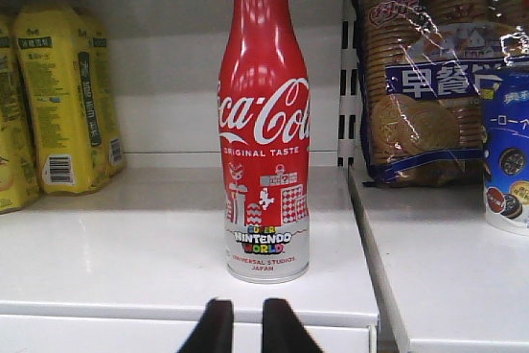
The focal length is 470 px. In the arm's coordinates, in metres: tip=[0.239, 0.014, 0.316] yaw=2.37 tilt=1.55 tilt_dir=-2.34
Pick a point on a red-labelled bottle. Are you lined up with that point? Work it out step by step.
Red-labelled bottle: pixel (263, 86)
Where the gripper would land, going straight down: (246, 331)
Error right in the picture ≈ 0.011 m
Error up in the picture ≈ 0.149 m
Picture right, in the arm's axes = (cos(yaw), sin(yaw)) = (cos(2.37), sin(2.37)) = (-0.717, 0.697)
Picture up, in the arm's axes = (-sin(yaw), cos(yaw)) = (-0.697, -0.717)
Move = error right × picture right + error up × picture up = 0.011 × (-0.717, 0.697) + 0.149 × (-0.697, -0.717) = (-0.112, -0.099) m
New position = tip + move = (0.239, 0.014) + (-0.112, -0.099) = (0.127, -0.085) m
Length of the move = √((-0.112)² + (-0.099)²) = 0.149 m
Lined up (within 0.02 m)? 0.149 ≥ 0.02, so no
